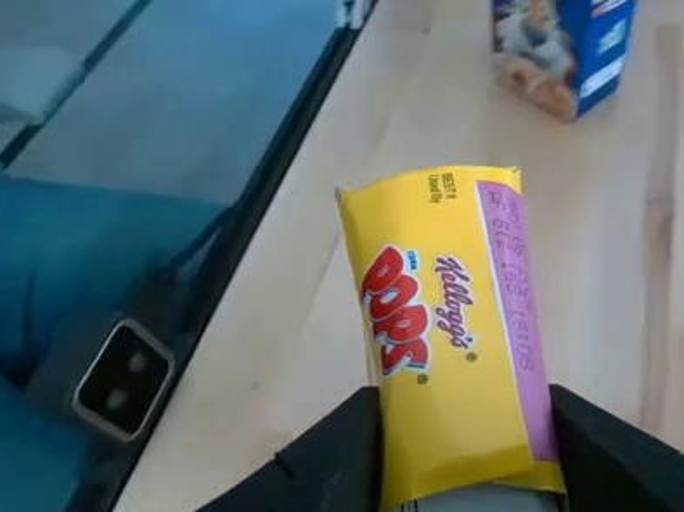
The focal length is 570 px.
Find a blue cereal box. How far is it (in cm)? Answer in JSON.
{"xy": [560, 37], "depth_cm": 31.2}
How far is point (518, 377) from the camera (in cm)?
9.0
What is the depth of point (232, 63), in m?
1.861
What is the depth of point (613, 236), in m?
0.301
